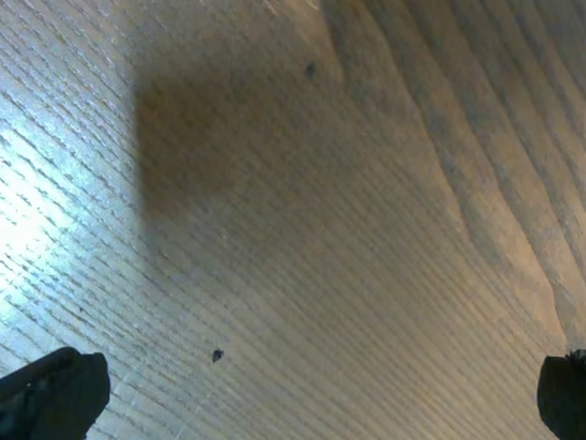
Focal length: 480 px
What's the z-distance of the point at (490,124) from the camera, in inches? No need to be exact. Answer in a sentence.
Its depth is about 7 in.
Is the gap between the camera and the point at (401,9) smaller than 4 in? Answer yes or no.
No.
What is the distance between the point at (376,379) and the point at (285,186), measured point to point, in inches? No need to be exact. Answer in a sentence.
It's about 4 in.
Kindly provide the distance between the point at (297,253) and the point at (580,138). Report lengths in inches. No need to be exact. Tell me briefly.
Around 5 in.
